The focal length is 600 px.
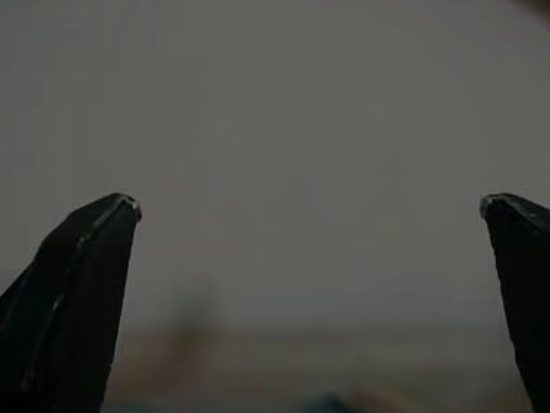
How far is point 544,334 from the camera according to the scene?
0.091 metres

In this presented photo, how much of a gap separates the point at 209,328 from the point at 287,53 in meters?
0.178

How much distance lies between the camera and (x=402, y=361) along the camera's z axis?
331 mm

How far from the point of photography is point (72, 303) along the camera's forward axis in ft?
0.261

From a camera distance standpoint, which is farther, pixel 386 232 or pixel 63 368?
pixel 386 232

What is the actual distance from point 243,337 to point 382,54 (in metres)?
0.196

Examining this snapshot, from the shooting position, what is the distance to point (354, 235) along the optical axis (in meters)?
0.340

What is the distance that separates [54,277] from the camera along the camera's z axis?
81 mm

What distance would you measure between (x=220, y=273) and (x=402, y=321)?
10.1cm

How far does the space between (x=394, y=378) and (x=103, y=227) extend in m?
0.274

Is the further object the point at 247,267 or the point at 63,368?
the point at 247,267

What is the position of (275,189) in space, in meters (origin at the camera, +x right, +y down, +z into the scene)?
(0.000, -0.010, 0.349)

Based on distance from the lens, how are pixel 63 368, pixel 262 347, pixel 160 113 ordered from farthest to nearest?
pixel 160 113 → pixel 262 347 → pixel 63 368

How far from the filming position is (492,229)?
113 mm

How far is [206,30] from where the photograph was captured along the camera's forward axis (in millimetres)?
394

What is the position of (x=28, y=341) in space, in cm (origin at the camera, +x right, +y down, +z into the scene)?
(-2.9, 1.6, 7.3)

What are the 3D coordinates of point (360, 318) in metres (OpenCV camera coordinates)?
(0.045, 0.059, 0.327)

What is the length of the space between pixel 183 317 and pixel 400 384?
0.407ft

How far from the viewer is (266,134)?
362 mm

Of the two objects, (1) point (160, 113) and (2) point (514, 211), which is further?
(1) point (160, 113)

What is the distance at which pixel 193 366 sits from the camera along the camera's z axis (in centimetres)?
33.3

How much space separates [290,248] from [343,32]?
15.1 cm

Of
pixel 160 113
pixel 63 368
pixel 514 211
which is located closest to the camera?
pixel 63 368
